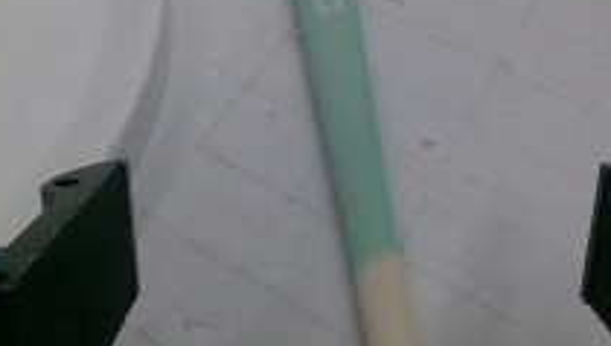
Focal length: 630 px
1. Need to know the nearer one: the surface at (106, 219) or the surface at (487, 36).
The surface at (106, 219), I think.
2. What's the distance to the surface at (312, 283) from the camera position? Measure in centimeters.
Roughly 12.5 centimeters.
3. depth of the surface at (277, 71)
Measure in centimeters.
Estimated at 15.3 centimeters.
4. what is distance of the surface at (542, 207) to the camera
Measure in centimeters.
I'd say 13.7 centimeters.
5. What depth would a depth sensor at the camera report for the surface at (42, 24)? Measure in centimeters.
Maybe 14.1 centimeters.
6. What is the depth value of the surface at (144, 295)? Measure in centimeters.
I'd estimate 12.1 centimeters.
